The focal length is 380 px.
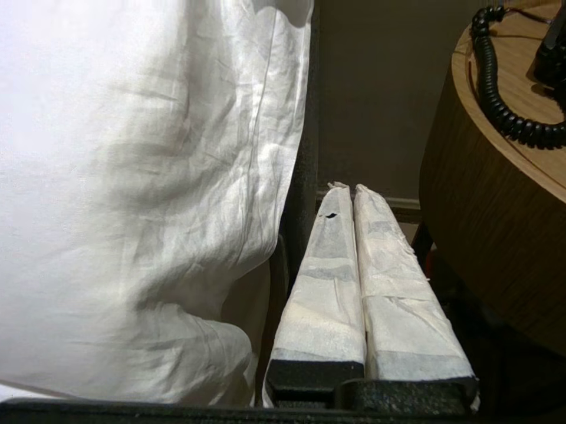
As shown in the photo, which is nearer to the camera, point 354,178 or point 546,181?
point 546,181

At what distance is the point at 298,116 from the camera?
1.032 ft

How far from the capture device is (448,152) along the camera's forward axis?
34.0 centimetres

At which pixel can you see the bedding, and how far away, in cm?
[114, 176], 20.2 cm

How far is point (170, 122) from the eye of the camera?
231mm

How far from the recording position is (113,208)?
197 mm

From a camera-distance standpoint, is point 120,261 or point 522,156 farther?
point 522,156

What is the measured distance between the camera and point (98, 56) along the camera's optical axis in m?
0.224

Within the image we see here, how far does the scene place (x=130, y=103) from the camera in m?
0.219

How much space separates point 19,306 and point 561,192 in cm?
31.7

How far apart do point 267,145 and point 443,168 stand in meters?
0.172

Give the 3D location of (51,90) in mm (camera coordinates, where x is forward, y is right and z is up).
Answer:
(210, -120, 63)

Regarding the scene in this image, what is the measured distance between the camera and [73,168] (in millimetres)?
196

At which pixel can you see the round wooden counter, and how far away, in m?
[527, 247], 0.276 m

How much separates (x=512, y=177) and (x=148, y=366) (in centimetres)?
26.5

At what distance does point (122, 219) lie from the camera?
0.652 ft

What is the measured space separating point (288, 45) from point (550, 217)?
233 mm

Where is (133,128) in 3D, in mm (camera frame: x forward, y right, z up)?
(215, -80, 46)
